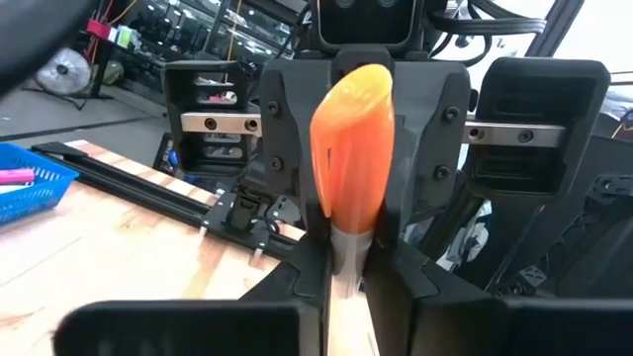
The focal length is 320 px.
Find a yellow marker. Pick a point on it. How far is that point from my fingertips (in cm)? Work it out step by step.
Where the fingertips would meet: pixel (348, 237), depth ≈ 11.0 cm
Yellow marker: pixel (352, 127), depth ≈ 6.2 cm
Forward = object depth - fingertip depth = 6.2 - 11.0 = -4.8 cm
Right of the fingertips ≈ -0.4 cm
Down from the fingertips ≈ -2.9 cm
Straight-line distance = √(forward² + right² + down²) = √((-4.8)² + (-0.4)² + (-2.9)²) = 5.6 cm
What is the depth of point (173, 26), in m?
4.051
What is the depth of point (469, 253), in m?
2.499
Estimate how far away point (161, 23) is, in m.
4.016
